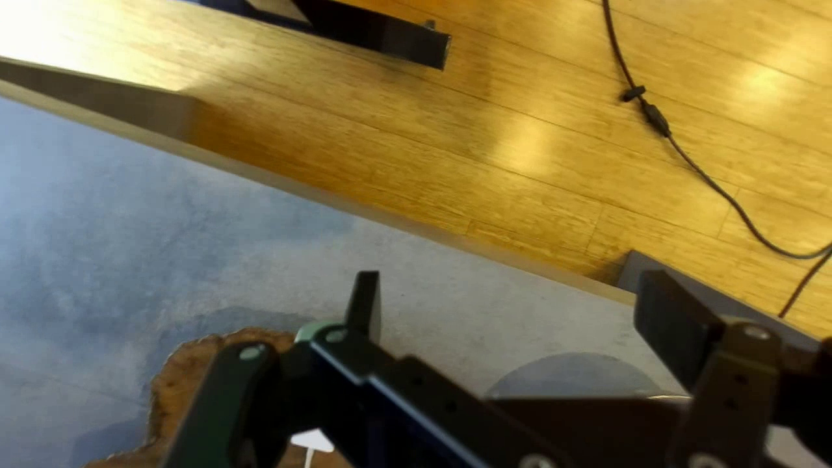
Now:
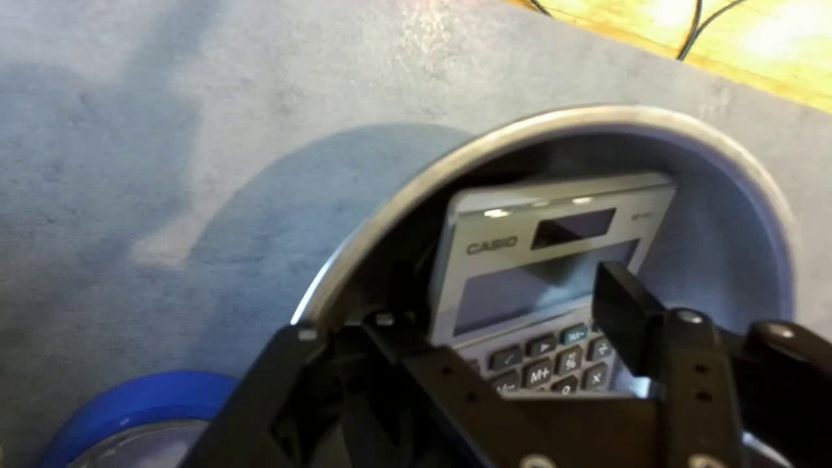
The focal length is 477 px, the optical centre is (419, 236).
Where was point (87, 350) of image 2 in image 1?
hidden
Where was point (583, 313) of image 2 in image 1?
out of view
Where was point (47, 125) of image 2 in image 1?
[466, 344]
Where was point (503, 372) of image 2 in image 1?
out of view
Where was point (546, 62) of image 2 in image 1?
hidden
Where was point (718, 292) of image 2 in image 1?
out of view
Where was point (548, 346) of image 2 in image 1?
out of view
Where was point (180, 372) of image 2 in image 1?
hidden
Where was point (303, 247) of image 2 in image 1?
hidden
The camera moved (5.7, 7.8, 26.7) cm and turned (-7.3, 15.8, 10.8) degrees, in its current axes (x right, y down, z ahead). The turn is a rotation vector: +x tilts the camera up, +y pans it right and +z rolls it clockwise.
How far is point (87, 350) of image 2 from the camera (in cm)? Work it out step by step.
Same point in image 1: hidden, so can't triangulate
Estimated depth: about 17.6 cm
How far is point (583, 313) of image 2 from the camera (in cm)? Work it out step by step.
Same point in image 1: out of view, so can't triangulate
Estimated depth: about 18.1 cm
